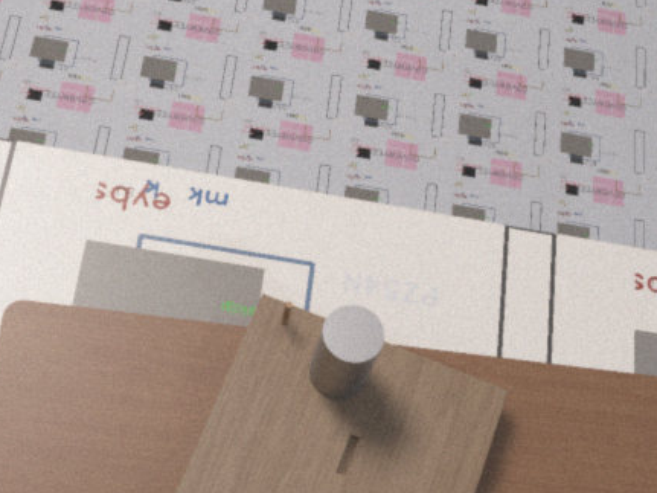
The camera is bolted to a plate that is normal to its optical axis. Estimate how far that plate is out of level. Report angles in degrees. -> Approximately 29 deg
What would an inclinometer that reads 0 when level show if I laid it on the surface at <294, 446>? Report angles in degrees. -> Approximately 0 deg
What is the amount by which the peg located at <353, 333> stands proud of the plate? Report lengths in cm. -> Approximately 6.4 cm
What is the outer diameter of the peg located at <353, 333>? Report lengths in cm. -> Approximately 3.7 cm
